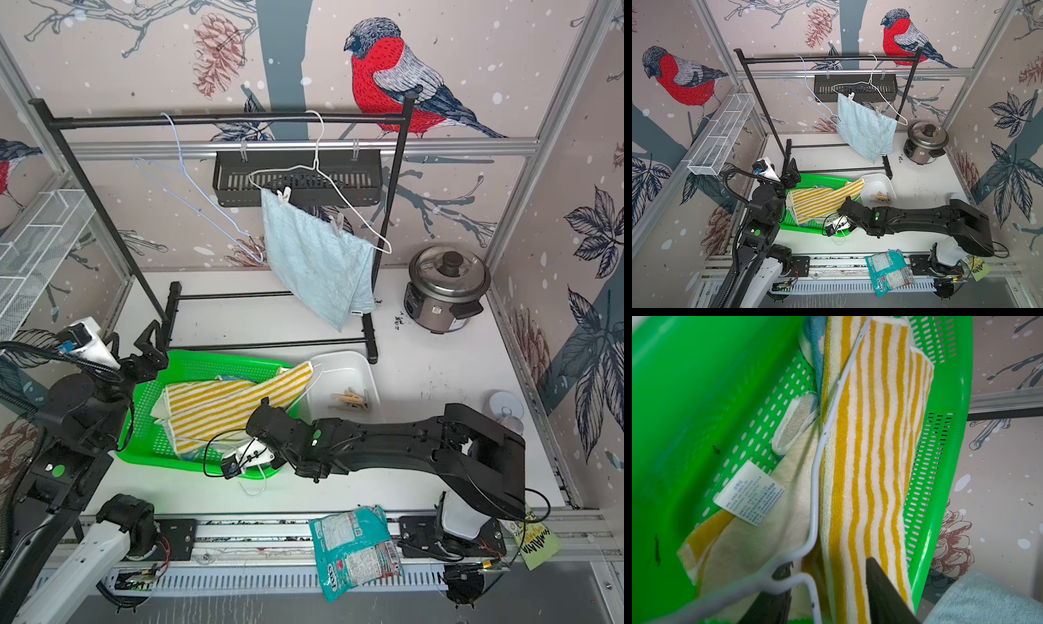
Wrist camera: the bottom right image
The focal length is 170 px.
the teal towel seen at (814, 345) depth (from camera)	144 millimetres
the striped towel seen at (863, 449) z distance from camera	146 millimetres
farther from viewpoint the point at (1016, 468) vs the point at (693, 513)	the point at (1016, 468)
